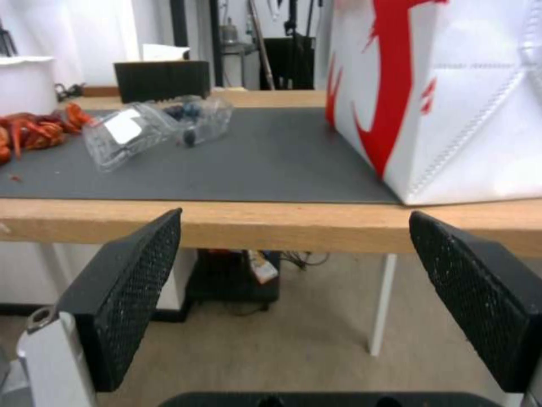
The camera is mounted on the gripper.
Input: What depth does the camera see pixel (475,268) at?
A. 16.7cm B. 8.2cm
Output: B
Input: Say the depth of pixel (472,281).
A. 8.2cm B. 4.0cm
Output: A
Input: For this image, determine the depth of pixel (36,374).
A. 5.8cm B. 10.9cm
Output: A
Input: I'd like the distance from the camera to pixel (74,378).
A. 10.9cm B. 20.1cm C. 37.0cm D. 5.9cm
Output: D
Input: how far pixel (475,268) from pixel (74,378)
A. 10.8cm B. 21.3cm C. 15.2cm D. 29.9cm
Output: A
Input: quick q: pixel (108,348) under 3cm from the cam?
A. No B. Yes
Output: A
